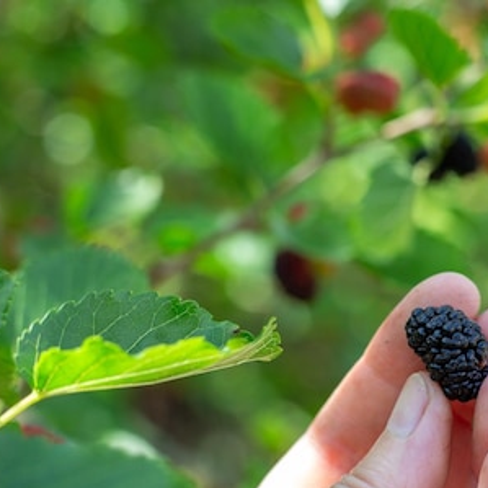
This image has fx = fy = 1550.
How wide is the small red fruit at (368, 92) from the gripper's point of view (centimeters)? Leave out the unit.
1.5
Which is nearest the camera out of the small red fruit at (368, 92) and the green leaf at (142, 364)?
green leaf
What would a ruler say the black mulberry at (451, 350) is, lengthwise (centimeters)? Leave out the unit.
2.6
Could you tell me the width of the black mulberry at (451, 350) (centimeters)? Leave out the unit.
1.7
